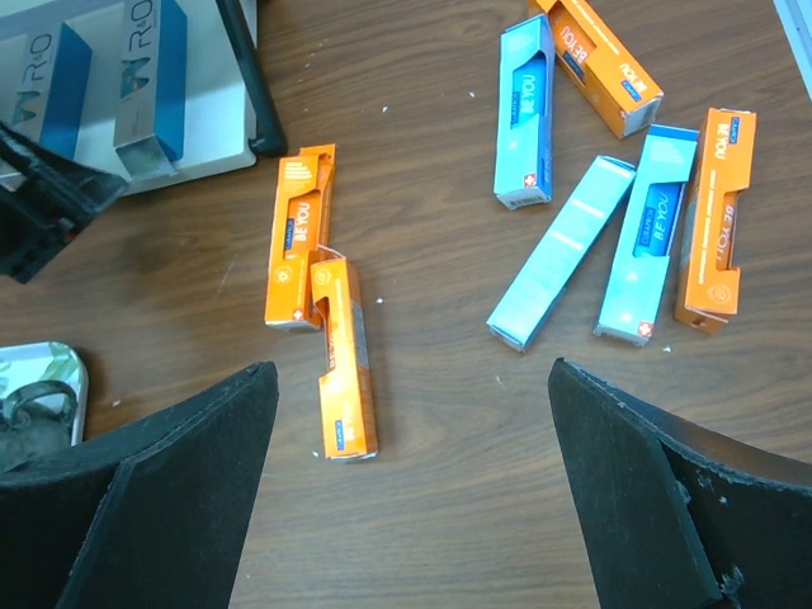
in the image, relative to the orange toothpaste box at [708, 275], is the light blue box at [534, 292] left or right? left
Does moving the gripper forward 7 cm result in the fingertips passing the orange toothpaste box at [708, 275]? no
